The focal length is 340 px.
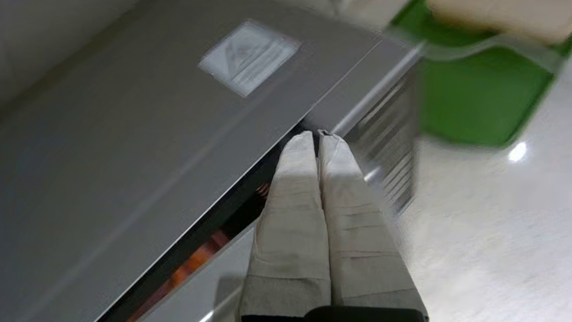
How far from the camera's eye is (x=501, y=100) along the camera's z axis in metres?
0.504

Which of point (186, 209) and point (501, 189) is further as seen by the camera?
point (501, 189)

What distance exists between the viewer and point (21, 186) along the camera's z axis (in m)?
0.304

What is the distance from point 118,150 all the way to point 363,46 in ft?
0.706

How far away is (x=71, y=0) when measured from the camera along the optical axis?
1.331 feet

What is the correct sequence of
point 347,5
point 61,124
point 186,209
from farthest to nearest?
point 347,5 → point 61,124 → point 186,209

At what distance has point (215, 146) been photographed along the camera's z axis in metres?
0.248

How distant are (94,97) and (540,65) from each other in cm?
61.4

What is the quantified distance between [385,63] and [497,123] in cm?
34.3

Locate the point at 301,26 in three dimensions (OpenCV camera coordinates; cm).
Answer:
(1.3, -11.6, 29.2)

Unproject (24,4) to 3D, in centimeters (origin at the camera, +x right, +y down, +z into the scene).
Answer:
(-29.6, -17.7, 37.8)

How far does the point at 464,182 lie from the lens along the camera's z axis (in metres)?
0.465

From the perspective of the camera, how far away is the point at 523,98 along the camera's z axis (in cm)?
49.8

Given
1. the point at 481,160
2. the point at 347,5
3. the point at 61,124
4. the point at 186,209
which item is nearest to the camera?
the point at 186,209

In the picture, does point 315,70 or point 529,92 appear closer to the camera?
point 315,70

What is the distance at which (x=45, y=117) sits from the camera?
1.187 feet

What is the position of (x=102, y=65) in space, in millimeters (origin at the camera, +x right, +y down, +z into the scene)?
(-209, -109, 383)

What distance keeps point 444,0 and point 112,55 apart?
53.9cm

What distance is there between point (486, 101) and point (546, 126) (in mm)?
83

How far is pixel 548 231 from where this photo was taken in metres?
0.406

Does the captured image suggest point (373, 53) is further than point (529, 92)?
No

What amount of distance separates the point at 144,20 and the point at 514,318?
0.547 meters

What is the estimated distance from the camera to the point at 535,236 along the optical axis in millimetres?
406
